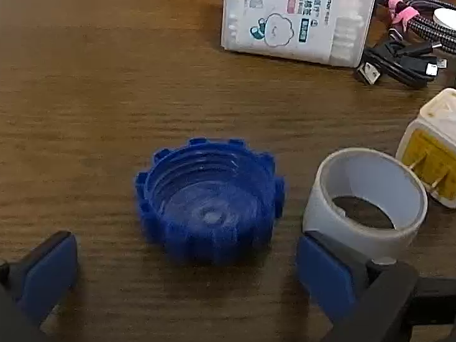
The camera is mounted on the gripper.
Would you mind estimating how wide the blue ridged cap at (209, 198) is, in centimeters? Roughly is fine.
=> 5 cm
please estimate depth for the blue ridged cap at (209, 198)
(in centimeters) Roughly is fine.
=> 17 cm
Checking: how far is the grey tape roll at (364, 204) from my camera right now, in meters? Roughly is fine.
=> 0.19 m
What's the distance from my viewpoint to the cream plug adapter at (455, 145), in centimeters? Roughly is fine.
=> 17 cm
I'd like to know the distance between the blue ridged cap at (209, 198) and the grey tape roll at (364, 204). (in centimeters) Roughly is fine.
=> 7 cm
